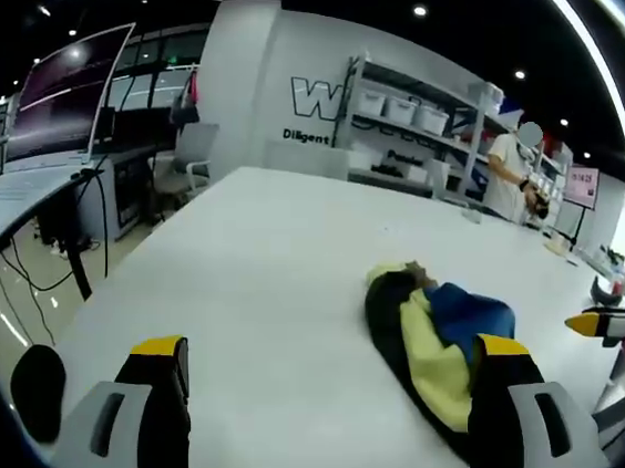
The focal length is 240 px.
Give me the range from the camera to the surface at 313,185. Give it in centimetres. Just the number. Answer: 90
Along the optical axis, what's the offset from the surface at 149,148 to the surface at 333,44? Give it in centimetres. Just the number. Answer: 44
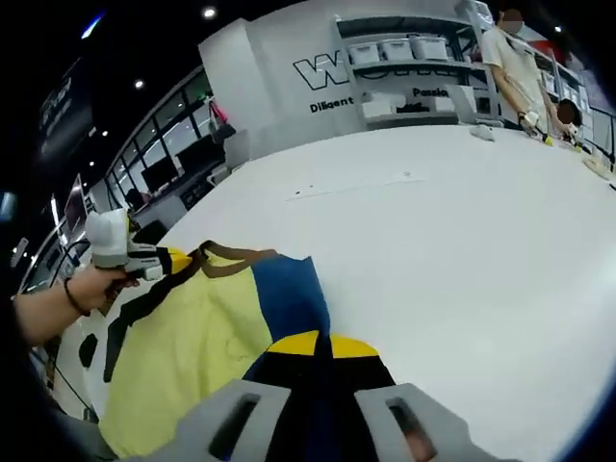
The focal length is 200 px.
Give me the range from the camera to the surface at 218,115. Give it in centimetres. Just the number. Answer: 190
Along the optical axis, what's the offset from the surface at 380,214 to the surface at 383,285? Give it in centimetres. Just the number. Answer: -9
